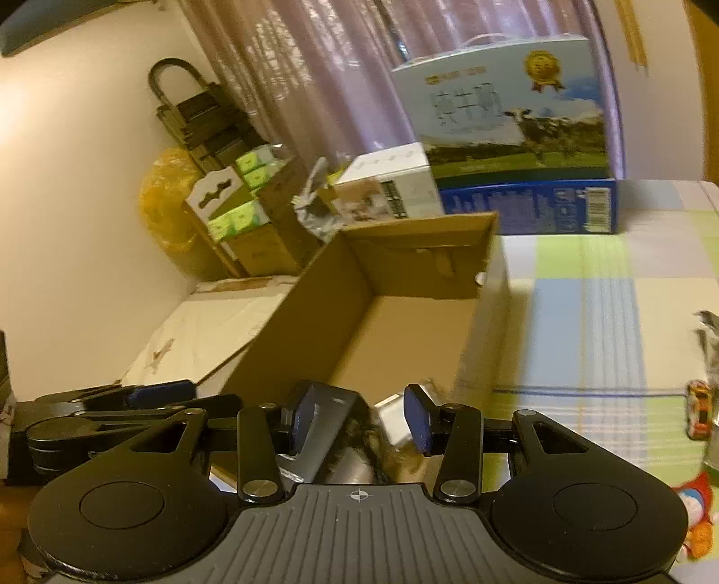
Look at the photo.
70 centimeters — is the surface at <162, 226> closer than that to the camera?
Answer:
No
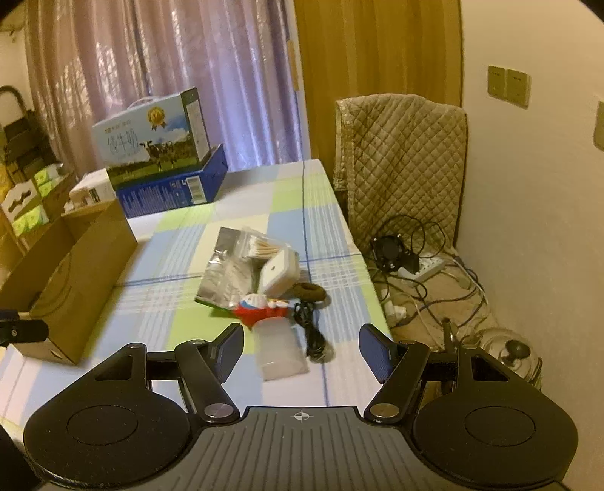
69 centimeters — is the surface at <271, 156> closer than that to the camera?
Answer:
No
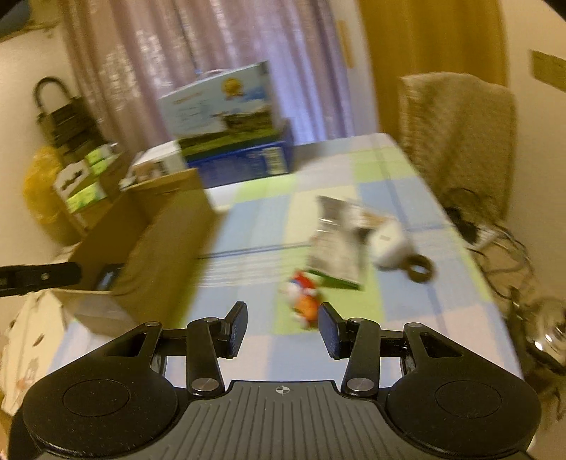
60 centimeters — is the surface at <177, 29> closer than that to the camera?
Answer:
No
